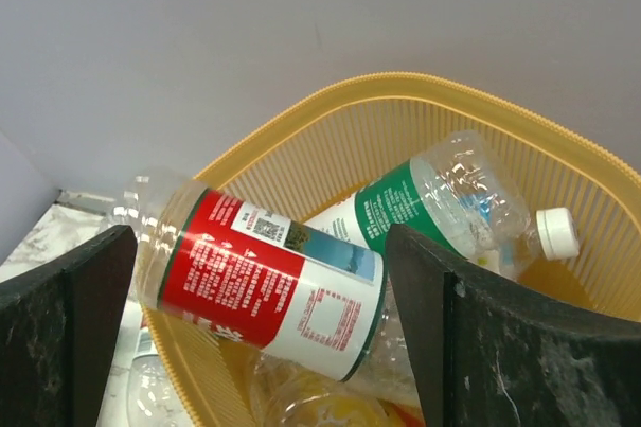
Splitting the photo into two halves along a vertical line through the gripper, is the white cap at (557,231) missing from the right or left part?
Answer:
left
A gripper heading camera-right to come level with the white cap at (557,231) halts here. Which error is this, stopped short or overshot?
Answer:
stopped short
